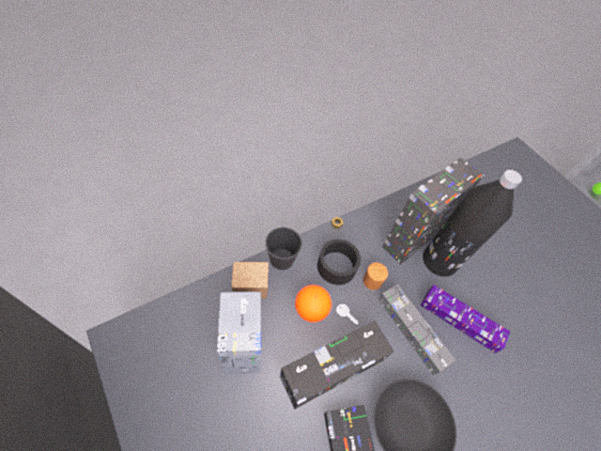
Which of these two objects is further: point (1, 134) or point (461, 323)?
point (1, 134)

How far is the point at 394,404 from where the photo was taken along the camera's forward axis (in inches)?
28.19

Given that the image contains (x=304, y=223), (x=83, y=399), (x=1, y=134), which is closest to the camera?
(x=83, y=399)

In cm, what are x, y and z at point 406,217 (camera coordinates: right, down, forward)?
(22.2, -1.7, 78.6)

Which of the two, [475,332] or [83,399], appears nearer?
[83,399]

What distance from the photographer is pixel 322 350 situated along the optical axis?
0.689m

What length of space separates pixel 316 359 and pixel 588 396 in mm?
574

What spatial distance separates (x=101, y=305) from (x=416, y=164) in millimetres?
1570

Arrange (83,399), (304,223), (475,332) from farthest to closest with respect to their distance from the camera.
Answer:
(304,223)
(475,332)
(83,399)

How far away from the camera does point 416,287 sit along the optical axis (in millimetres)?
862

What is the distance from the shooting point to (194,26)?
2431 mm

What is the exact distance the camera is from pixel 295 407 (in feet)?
2.219

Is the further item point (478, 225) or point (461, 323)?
point (461, 323)

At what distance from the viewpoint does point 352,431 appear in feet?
2.180

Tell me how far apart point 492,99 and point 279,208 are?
1583 mm

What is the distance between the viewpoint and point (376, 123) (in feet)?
6.837

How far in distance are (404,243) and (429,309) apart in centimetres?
15.4

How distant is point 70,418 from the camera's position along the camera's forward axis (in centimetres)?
58.6

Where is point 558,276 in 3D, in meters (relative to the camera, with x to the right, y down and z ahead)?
(0.631, 0.125, 0.916)

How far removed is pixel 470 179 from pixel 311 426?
571 mm

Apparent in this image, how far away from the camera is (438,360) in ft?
2.422

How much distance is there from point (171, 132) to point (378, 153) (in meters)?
1.070

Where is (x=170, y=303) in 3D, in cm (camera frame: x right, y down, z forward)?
(-27.4, 16.3, 78.7)
